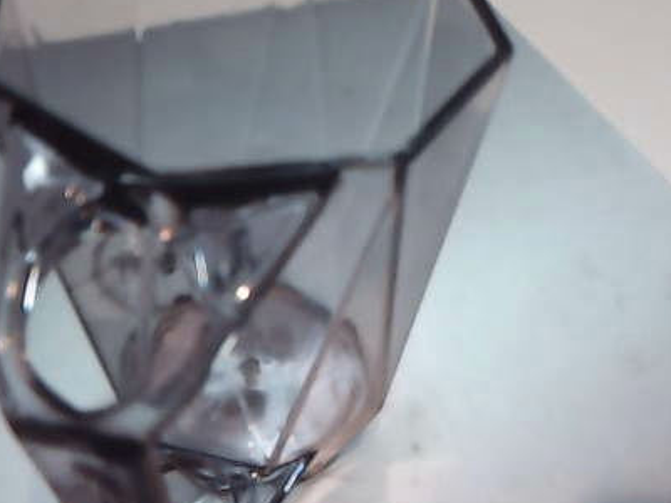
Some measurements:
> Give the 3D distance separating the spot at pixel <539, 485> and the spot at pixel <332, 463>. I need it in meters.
0.048 m.
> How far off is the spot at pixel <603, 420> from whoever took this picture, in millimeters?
192 mm.
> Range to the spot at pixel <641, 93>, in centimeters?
32.0 cm.
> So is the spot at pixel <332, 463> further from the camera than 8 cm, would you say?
Yes.
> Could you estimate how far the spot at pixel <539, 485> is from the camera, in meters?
0.180 m.
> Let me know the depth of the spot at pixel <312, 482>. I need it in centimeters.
17.5 cm.
